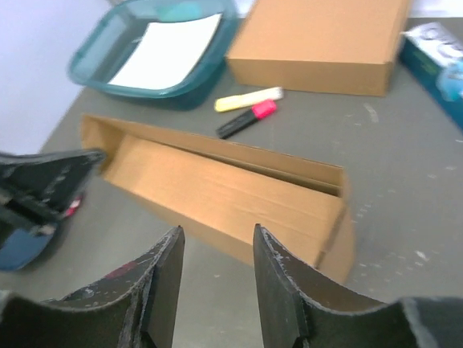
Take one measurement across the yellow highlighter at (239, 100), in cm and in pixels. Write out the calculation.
Physical size ≈ 12.3 cm
Edge pixels: (214, 106), (283, 91)
Size in pixels = √((283 - 214)² + (106 - 91)²) = 71 px
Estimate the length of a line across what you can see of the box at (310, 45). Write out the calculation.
Physical size ≈ 26.0 cm
Edge pixels: (233, 45), (397, 45)
Size in pixels = 397 - 233 = 164 px
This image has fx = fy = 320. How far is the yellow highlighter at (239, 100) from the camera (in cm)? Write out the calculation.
Distance from the camera = focal length · physical size / size in pixels = 320 · 12.3 / 71 = 55.4 cm
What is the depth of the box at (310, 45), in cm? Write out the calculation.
Distance from the camera = focal length · physical size / size in pixels = 320 · 26.0 / 164 = 50.7 cm
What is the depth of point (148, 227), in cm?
52.2
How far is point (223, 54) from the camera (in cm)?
54.9
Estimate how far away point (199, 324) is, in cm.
42.1
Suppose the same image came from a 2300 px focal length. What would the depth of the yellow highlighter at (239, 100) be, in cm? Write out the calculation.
Distance from the camera = focal length · physical size / size in pixels = 2300 · 12.3 / 71 = 398.5 cm
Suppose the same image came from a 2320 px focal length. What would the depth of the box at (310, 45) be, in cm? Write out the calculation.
Distance from the camera = focal length · physical size / size in pixels = 2320 · 26.0 / 164 = 367.8 cm
